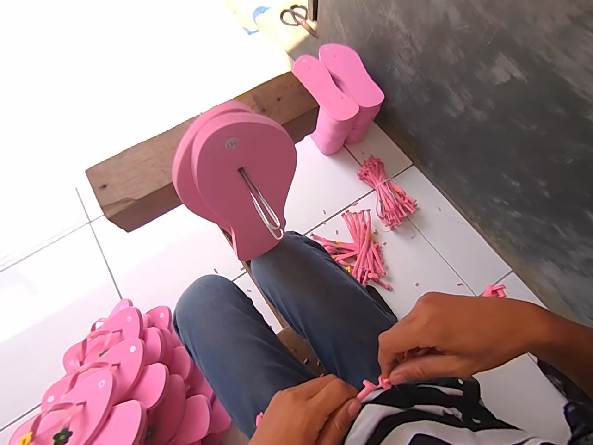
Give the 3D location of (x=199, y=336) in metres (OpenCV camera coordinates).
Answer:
(-0.144, 0.169, 0.419)

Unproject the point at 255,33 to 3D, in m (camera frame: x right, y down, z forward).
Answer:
(-0.156, -0.718, 1.083)

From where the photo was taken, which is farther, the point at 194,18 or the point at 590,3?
the point at 194,18

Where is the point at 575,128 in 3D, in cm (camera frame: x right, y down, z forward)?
(46.8, -15.7, 47.7)

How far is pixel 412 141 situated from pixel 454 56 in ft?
0.840

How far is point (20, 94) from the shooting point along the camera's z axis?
1781 millimetres

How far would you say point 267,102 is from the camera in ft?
0.899

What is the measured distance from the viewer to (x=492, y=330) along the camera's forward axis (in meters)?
0.243

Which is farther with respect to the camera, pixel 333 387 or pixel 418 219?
pixel 418 219

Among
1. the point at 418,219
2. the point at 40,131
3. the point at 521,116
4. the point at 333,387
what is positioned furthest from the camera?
the point at 40,131

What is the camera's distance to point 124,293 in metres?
0.765

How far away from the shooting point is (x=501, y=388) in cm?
70.8

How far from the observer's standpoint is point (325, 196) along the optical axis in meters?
0.957

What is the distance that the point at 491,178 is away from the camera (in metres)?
0.672

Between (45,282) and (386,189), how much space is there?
1160mm

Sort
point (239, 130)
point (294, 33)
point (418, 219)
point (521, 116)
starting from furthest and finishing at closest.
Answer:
point (294, 33) > point (418, 219) > point (521, 116) > point (239, 130)

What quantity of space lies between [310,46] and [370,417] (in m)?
1.052

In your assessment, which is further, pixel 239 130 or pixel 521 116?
pixel 521 116

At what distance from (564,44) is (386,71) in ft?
1.340

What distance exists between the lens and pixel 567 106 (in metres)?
0.472

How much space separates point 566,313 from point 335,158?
27.67 inches

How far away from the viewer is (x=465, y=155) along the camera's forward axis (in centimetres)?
70.1

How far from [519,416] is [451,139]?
27.11 inches
